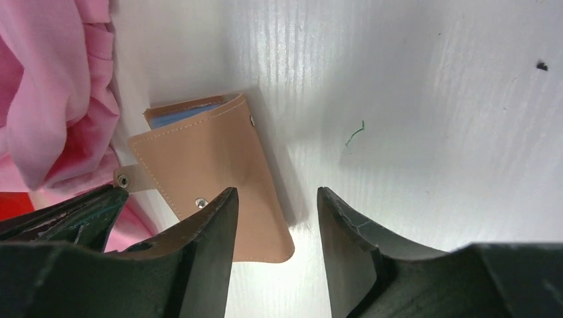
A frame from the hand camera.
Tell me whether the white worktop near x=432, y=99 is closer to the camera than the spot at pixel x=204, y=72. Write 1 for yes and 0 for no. 1
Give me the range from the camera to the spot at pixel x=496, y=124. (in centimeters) about 12.5 cm
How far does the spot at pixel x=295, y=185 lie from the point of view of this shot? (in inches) about 7.1 in
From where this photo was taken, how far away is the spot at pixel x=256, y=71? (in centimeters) about 15.1 cm
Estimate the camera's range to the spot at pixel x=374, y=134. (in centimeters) about 14.6 cm
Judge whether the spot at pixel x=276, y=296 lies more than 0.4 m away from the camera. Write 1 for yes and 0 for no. 0
